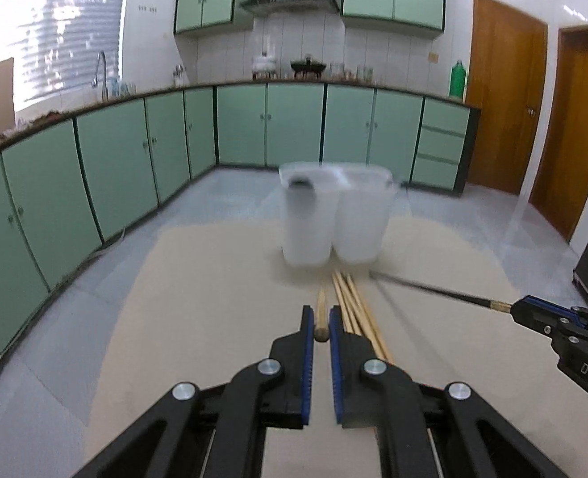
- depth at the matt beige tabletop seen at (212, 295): 327 millimetres
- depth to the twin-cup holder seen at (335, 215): 345 millimetres
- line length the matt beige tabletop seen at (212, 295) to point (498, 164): 2932 millimetres
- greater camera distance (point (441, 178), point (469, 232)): point (441, 178)
